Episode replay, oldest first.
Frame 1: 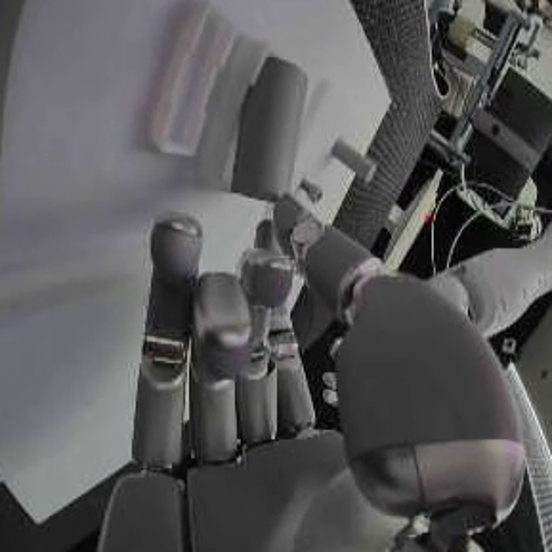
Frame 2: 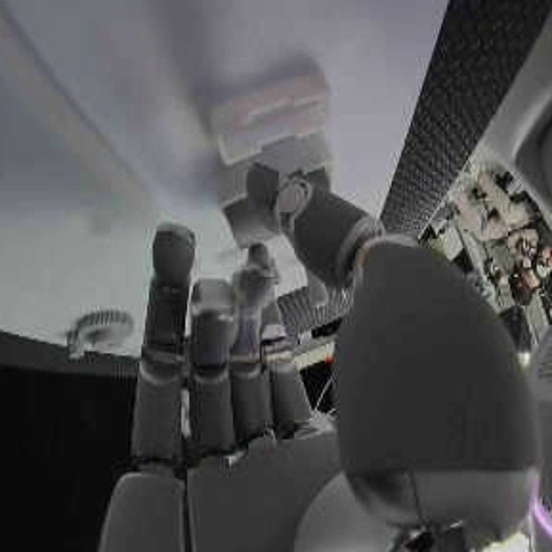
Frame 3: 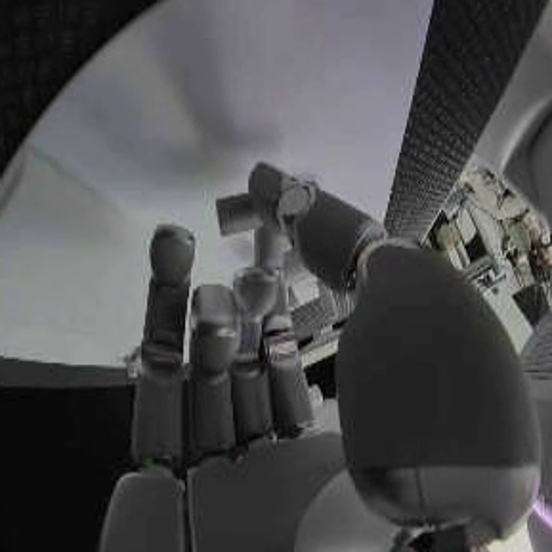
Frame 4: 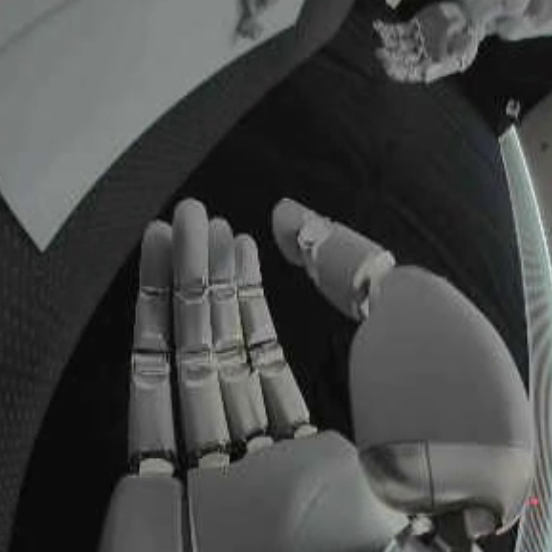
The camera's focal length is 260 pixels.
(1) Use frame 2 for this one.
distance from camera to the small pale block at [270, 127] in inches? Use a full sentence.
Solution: The small pale block at [270, 127] lies at roughly 4.6 in from the camera.
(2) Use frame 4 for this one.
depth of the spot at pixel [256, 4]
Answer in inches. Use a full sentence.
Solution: The camera sees the spot at pixel [256, 4] at a depth of 7.4 in.
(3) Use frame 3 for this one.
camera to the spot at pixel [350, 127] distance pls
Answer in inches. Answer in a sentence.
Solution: The camera's distance to the spot at pixel [350, 127] comes out to 5.1 in.
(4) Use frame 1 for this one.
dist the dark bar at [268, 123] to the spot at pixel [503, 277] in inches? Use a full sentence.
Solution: The real-world distance between the dark bar at [268, 123] and the spot at pixel [503, 277] is approximately 16.6 in.
